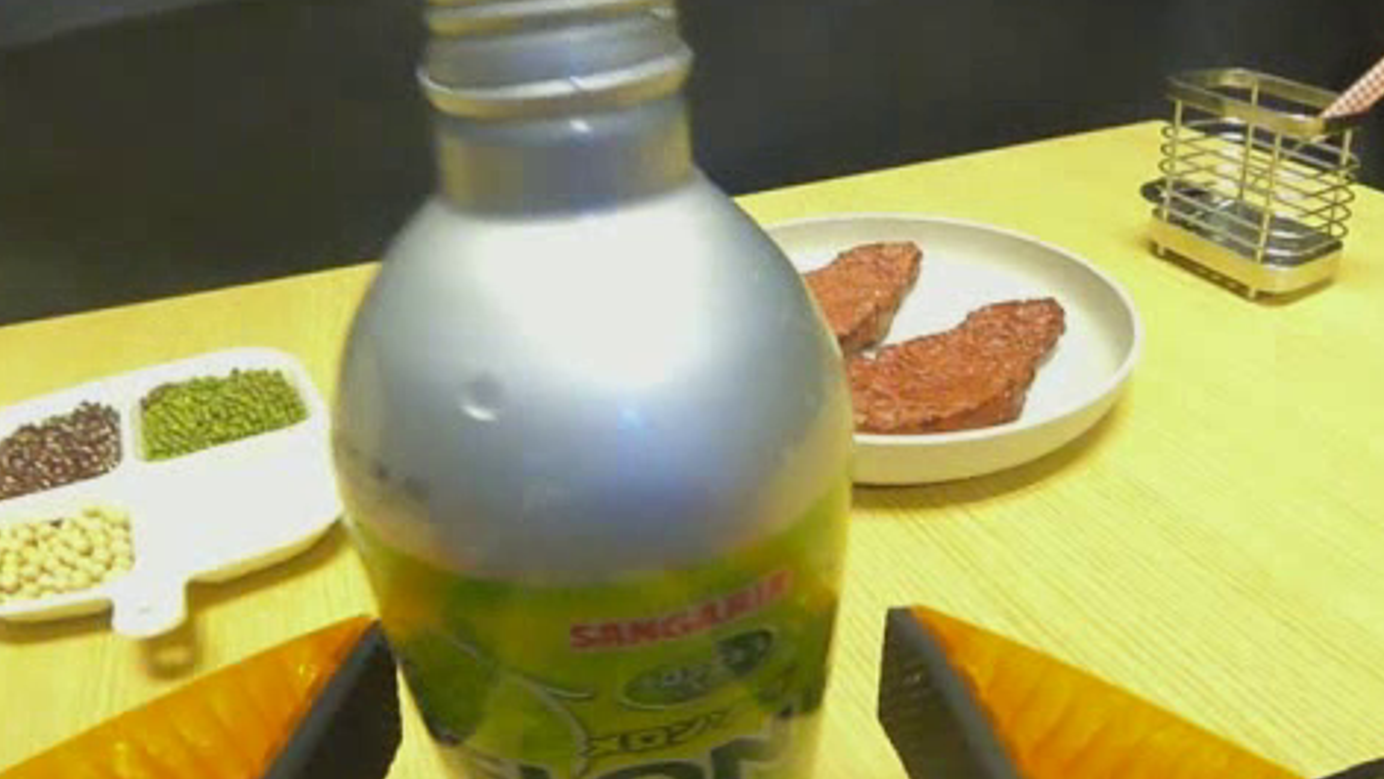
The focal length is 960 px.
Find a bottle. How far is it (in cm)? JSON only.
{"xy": [597, 398], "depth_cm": 8.8}
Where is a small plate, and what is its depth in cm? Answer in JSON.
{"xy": [988, 266], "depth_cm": 41.2}
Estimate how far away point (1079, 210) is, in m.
0.51
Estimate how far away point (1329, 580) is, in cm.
20.8
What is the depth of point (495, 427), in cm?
8.8
